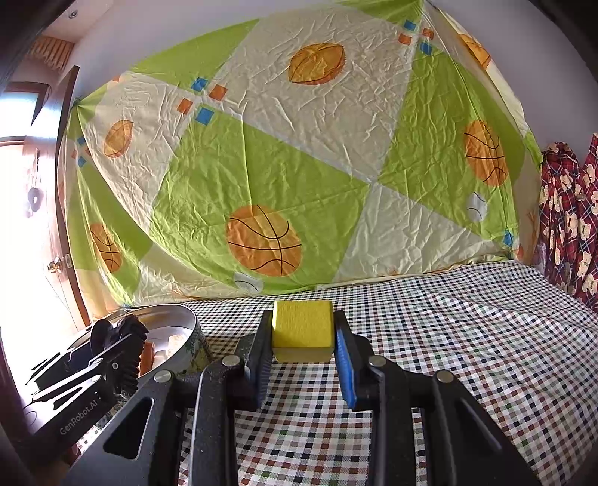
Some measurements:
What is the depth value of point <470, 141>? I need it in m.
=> It's roughly 0.367 m from the lens.
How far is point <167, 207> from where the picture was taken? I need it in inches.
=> About 18.4 in from the camera.
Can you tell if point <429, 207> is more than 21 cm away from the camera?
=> yes
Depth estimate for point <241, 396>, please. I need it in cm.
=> Close to 6.2 cm.
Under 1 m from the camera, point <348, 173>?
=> yes
